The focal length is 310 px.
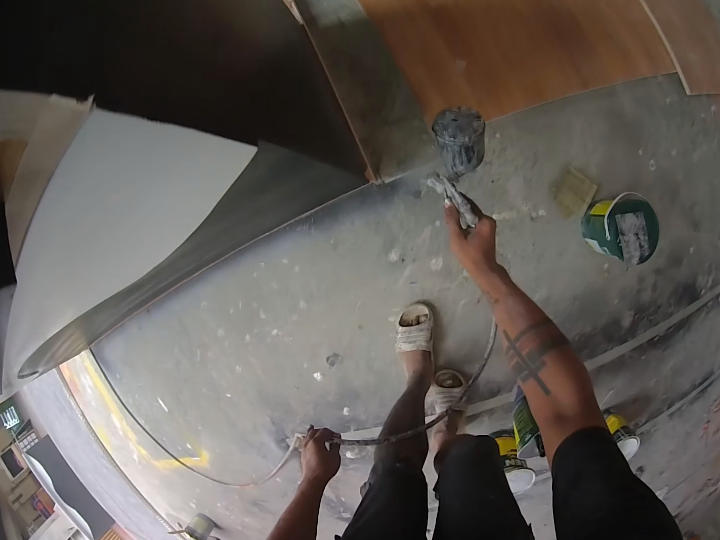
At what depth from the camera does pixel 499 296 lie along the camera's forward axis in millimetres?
430

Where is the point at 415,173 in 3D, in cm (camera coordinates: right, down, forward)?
(15.2, -27.1, 83.2)

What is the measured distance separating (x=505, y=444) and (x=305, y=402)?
2.406ft

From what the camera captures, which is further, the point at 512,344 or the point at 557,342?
the point at 512,344

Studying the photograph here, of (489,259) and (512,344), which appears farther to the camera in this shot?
(489,259)

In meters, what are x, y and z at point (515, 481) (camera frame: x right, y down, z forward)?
(0.482, 0.693, 0.738)

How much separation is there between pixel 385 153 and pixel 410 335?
52.6 cm

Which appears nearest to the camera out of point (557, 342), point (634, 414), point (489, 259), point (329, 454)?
point (557, 342)

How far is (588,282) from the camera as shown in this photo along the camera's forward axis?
781mm

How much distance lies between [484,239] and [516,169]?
467 mm

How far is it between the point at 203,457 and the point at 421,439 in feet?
4.270

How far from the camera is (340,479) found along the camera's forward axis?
109.7cm

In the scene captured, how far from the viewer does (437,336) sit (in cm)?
91.4

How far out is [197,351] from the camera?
1100mm

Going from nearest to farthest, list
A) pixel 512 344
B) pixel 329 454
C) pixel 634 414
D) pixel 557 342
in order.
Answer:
1. pixel 557 342
2. pixel 512 344
3. pixel 329 454
4. pixel 634 414

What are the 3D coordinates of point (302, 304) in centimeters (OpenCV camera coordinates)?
(-18.2, 10.8, 97.5)

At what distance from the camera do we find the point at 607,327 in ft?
2.603

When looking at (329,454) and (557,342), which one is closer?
(557,342)

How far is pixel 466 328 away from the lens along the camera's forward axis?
899mm

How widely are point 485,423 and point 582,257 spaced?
65.5 centimetres

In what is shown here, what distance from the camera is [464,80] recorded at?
75.0 centimetres

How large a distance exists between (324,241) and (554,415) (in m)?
0.768

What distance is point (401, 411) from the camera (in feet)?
2.274
